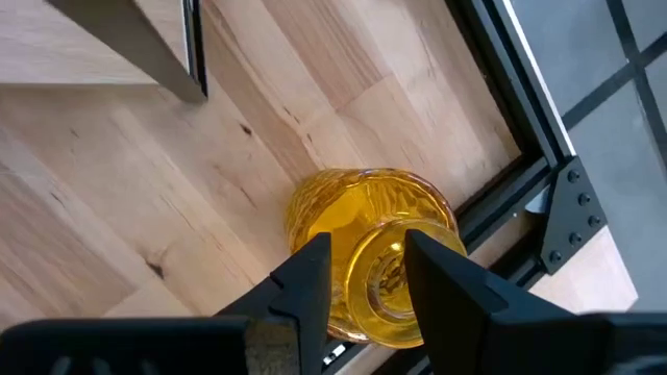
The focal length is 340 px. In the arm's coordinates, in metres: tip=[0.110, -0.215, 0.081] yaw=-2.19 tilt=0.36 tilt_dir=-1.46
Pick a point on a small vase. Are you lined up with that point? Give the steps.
Small vase: at (371, 265)
Where the gripper would land: (370, 244)
Error right in the picture ≈ 0.000 m
Error up in the picture ≈ -0.006 m
Picture right, in the arm's axes = (cos(yaw), sin(yaw)) = (cos(-2.19), sin(-2.19)) = (-0.580, -0.814)
Picture up, in the arm's axes = (-sin(yaw), cos(yaw)) = (0.814, -0.580)
Move = error right × picture right + error up × picture up = 0.000 × (-0.580, -0.814) + (-0.006) × (0.814, -0.580) = (-0.005, 0.003) m
New position = tip + move = (0.110, -0.215) + (-0.005, 0.003) = (0.105, -0.212) m
Length of the move = √((-0.005)² + 0.003²) = 0.006 m
Lined up (within 0.02 m)? 0.006 < 0.02, so yes
